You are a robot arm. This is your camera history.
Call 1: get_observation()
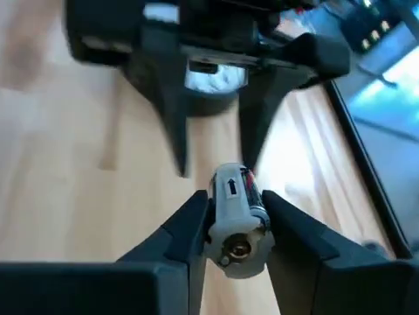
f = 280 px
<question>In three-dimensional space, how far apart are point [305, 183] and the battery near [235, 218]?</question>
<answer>374 mm</answer>
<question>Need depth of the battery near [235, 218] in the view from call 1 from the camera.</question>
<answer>83 mm</answer>
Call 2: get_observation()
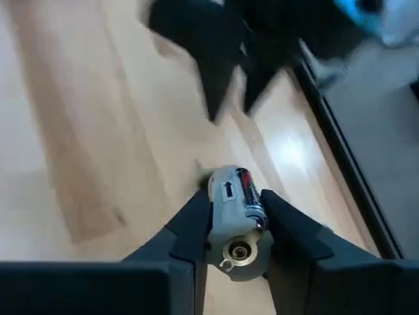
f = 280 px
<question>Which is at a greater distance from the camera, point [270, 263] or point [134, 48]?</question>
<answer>point [134, 48]</answer>
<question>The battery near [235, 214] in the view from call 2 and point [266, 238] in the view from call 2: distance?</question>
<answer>11 mm</answer>
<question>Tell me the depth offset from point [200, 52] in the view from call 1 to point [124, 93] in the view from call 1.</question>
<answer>181 mm</answer>
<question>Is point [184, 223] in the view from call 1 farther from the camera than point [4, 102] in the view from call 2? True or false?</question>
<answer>false</answer>
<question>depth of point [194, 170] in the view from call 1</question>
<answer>350 mm</answer>
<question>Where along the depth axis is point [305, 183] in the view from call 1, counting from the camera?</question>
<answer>430 mm</answer>
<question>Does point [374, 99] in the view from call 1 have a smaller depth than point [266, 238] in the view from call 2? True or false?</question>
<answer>false</answer>
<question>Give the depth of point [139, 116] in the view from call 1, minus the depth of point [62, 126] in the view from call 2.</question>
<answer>92 mm</answer>
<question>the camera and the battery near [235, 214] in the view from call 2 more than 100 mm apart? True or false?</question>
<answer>false</answer>
